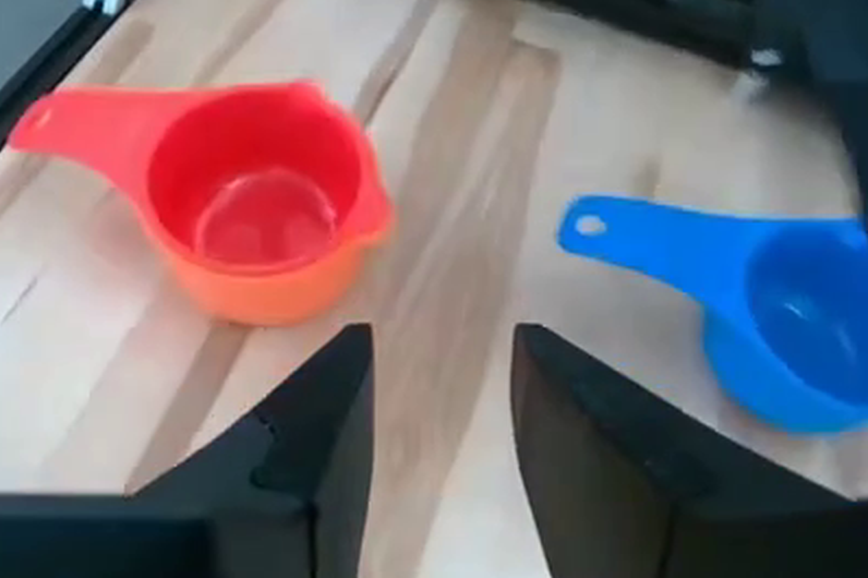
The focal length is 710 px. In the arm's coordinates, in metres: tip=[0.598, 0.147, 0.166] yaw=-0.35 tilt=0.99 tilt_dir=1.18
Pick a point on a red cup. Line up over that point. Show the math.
Red cup: pixel (243, 221)
Going straight down, the gripper lands at: (381, 565)
Gap right in the picture ≈ -0.057 m
Gap up in the picture ≈ 0.124 m
Picture right, in the arm's axes = (cos(yaw), sin(yaw)) = (cos(-0.35), sin(-0.35)) = (0.939, -0.343)
Picture up, in the arm's axes = (-sin(yaw), cos(yaw)) = (0.343, 0.939)
Move = gap right × picture right + gap up × picture up = -0.057 × (0.939, -0.343) + 0.124 × (0.343, 0.939) = (-0.011, 0.136) m
Goal = tip + move = (0.598, 0.147) + (-0.011, 0.136) = (0.587, 0.283) m
Distance to move = √((-0.011)² + 0.136²) = 0.136 m
Lined up before moving (within 0.02 m)? 0.136 ≥ 0.02, so no
